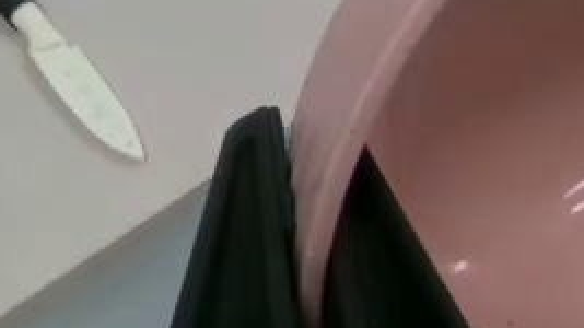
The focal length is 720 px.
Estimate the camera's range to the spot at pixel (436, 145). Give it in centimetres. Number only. 15.9
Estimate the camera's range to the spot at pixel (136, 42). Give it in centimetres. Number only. 45.3
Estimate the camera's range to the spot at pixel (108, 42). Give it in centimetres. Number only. 45.3
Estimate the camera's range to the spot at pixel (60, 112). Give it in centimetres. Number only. 41.2
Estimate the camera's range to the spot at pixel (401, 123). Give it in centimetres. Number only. 14.9
